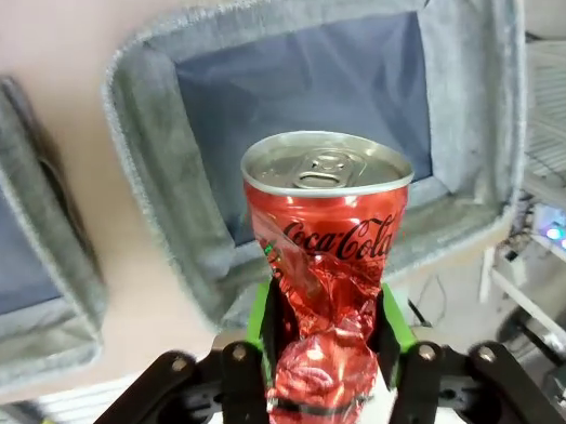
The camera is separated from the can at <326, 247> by 0.121 meters.
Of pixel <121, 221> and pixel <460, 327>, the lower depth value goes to pixel <121, 221>.
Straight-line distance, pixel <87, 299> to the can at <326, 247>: 0.225 meters.
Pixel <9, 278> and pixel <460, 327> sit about 2.259 meters from each other.
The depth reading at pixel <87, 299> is 0.268 meters.
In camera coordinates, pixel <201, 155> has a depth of 0.292 meters.
